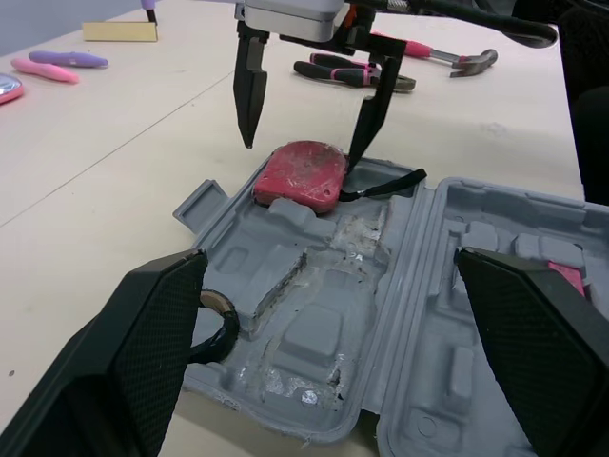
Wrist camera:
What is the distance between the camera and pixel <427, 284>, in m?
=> 0.200m.
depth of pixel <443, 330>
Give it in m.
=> 0.185m.
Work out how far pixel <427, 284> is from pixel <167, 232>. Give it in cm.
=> 17.7cm.
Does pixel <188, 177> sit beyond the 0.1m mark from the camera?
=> Yes.
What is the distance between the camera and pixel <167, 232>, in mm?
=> 266mm.
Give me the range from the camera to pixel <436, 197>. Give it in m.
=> 0.250m.
